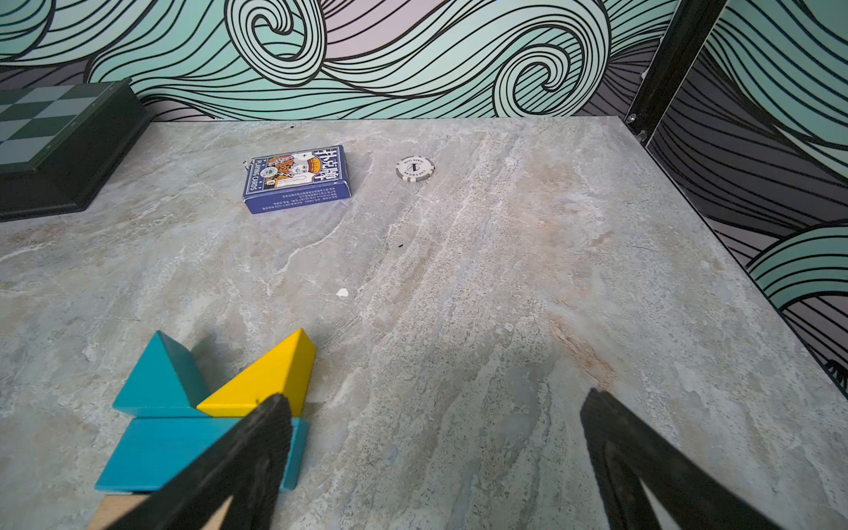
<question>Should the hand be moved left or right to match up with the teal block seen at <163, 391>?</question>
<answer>For the teal block seen at <163, 391>, it's left.</answer>
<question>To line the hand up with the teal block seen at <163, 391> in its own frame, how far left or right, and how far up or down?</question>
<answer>Move the gripper 5.5 in to the left and 1.4 in down.</answer>
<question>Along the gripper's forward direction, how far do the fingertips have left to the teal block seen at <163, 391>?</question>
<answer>Approximately 1.8 in.</answer>
